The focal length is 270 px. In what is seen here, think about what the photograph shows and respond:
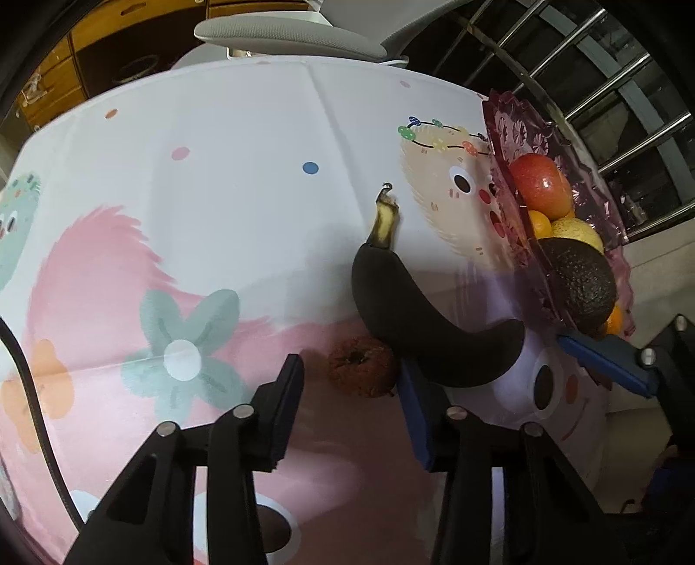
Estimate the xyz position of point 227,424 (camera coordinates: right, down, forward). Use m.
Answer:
(-0.037, 0.040, 0.070)

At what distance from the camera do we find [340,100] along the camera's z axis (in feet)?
0.599

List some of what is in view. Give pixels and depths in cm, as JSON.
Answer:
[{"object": "blackened banana", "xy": [416, 321], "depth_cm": 12.5}, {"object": "shrivelled brown fruit", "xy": [362, 366], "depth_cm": 11.4}]

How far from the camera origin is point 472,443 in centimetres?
6.2

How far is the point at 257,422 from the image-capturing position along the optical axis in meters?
0.075

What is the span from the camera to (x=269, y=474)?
11.2 cm

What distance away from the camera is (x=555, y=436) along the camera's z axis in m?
0.177

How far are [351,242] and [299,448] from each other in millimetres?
118

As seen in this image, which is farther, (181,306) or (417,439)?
(181,306)

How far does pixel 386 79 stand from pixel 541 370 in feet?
1.058

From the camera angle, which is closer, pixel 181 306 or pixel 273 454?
pixel 273 454

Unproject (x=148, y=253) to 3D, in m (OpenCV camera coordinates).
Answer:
(-0.110, -0.023, 0.117)

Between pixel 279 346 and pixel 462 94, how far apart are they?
369 mm

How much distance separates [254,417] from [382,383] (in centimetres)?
5.8

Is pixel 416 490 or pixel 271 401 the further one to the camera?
pixel 416 490

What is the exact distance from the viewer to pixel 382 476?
128mm

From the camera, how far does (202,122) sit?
0.468 ft

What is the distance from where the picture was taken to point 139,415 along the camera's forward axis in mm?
98
